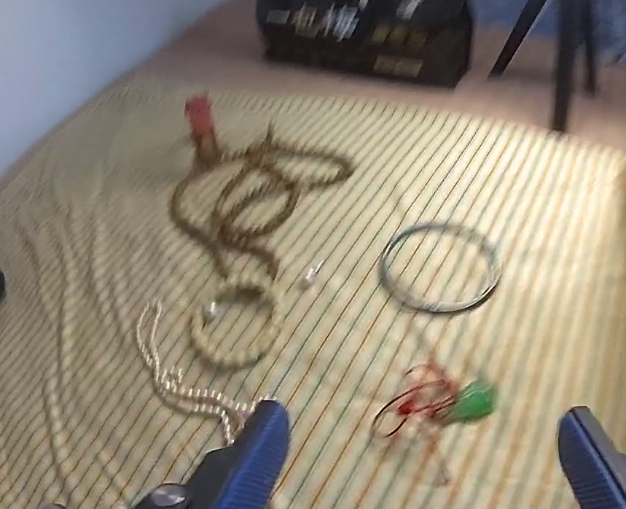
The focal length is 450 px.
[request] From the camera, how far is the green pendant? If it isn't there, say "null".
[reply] 20.1 cm.
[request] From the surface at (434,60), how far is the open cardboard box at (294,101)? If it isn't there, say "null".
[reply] null
